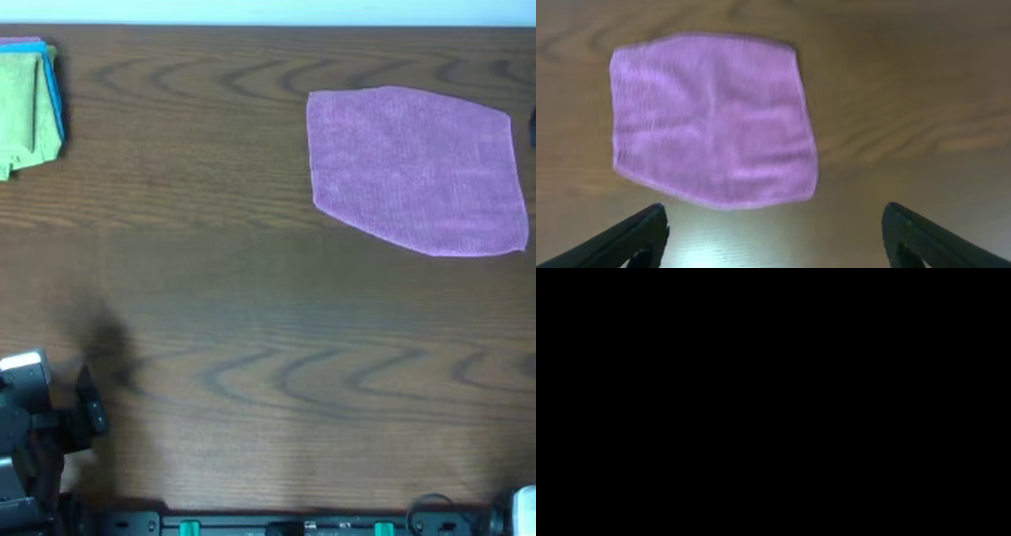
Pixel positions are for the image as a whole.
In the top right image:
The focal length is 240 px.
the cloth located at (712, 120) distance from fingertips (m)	0.297
